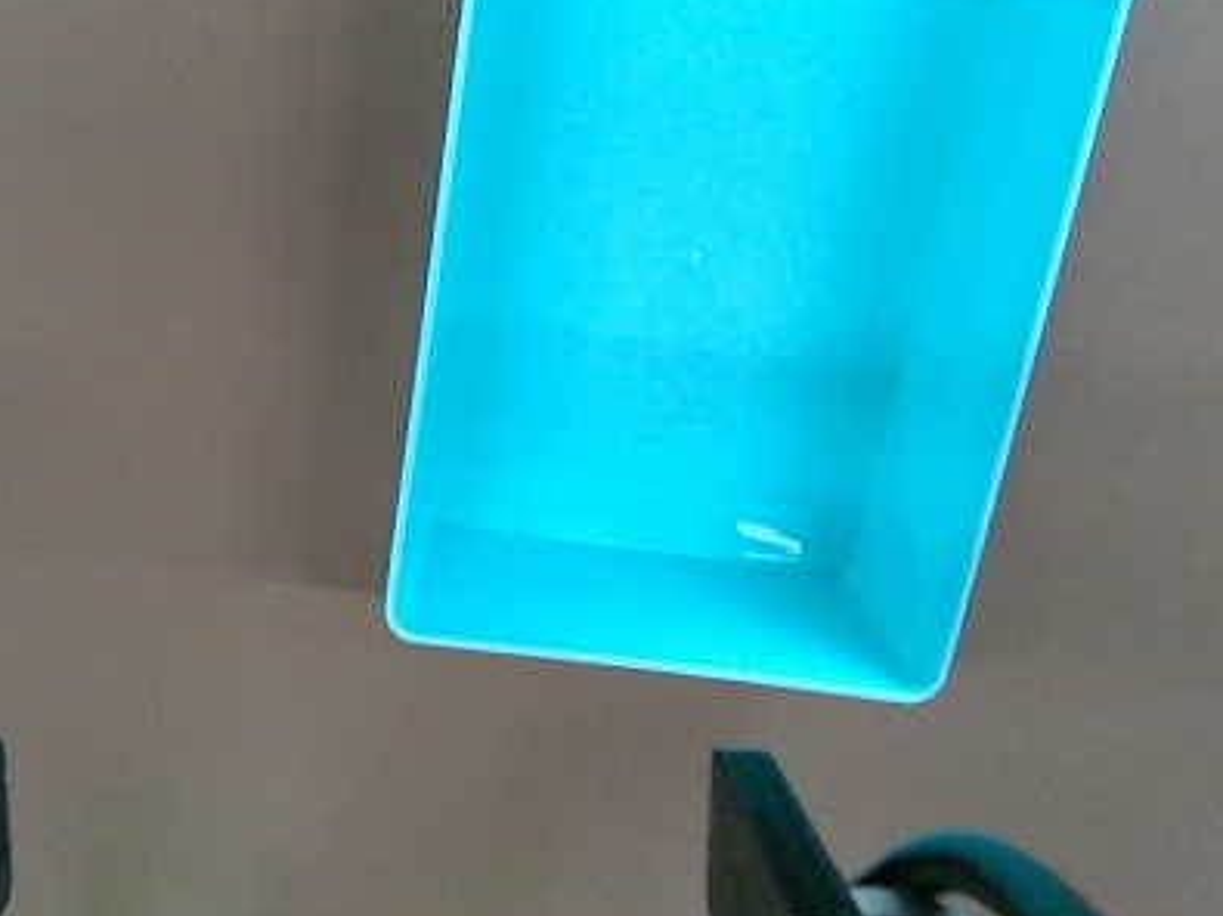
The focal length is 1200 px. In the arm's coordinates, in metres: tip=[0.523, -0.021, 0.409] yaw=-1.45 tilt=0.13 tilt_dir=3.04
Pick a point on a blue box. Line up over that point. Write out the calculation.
Blue box: at (772, 128)
Where the gripper would land: (440, 250)
Gap right in the image ~ 0.152 m
Gap up in the image ~ 0.056 m
Image right, in the arm's axes = (cos(yaw), sin(yaw)) = (cos(-1.45), sin(-1.45)) = (0.121, -0.993)
Image up, in the arm's axes = (-sin(yaw), cos(yaw)) = (0.993, 0.121)
Move = gap right * image right + gap up * image up = 0.152 * (0.121, -0.993) + 0.056 * (0.993, 0.121) = (0.074, -0.144) m
Goal = tip + move = (0.523, -0.021) + (0.074, -0.144) = (0.597, -0.165) m
Distance to move = sqrt(0.074**2 + (-0.144)**2) = 0.162 m
Lined up before moving (within 0.02 m)? 0.162 >= 0.02, so no
